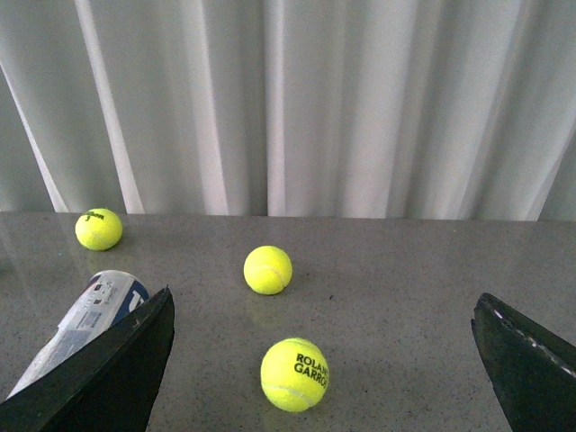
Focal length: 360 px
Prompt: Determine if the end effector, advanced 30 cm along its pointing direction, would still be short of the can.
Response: no

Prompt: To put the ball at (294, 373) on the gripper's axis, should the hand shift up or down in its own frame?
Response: It's down in the gripper's frame.

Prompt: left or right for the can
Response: Left, that's it.

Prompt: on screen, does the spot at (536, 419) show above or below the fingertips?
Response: In the image, the spot at (536, 419) is below the fingertips.

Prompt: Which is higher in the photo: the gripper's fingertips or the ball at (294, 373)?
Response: In the photo, the gripper's fingertips appear higher than the ball at (294, 373).

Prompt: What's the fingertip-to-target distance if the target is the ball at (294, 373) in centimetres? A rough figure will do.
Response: The gap is 26 cm.

